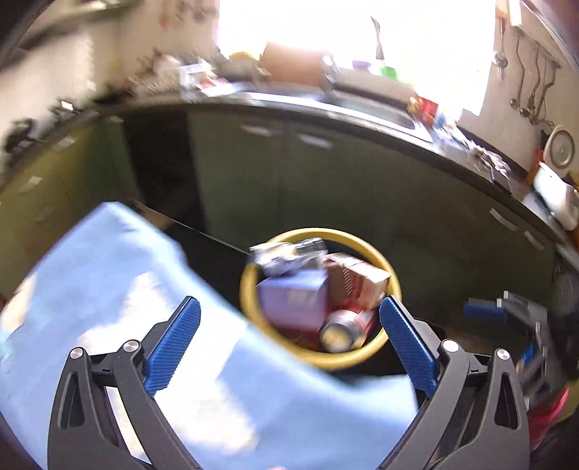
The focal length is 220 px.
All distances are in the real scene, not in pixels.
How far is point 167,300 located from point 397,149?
582 millimetres

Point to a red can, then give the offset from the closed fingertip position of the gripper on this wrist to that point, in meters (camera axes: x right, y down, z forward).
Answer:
(344, 331), offset (0.075, 0.087, 0.137)

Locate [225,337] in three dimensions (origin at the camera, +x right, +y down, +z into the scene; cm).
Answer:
(-6.4, 10.3, 20.8)

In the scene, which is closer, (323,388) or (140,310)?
(323,388)

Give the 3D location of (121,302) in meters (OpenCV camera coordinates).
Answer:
(-0.207, 0.081, 0.213)

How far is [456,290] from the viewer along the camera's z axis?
2.216 ft

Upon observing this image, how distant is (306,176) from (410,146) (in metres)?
0.330

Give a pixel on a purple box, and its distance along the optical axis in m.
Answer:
[293, 300], 0.273 m

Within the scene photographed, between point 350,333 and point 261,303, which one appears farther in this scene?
point 261,303

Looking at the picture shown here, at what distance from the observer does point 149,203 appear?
1.264 meters

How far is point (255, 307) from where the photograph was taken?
29.2cm

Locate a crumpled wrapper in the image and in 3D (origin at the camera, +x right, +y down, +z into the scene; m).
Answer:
(278, 256), at (-0.012, 0.025, 0.301)

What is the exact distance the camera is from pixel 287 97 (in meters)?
0.702

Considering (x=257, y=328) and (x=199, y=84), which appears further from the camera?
(x=199, y=84)

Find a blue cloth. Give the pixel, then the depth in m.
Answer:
(126, 289), 0.226 m

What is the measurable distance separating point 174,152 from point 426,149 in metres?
0.956

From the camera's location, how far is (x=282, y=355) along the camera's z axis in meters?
0.201

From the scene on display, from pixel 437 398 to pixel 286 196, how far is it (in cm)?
74.8

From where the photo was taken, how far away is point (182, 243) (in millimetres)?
1172

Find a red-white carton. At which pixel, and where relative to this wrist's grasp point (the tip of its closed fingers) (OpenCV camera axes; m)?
(358,280), offset (0.104, 0.027, 0.183)

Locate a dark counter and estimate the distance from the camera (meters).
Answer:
[362,124], 0.495 meters

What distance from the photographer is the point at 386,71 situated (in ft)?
2.407

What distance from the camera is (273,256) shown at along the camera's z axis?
0.303 metres
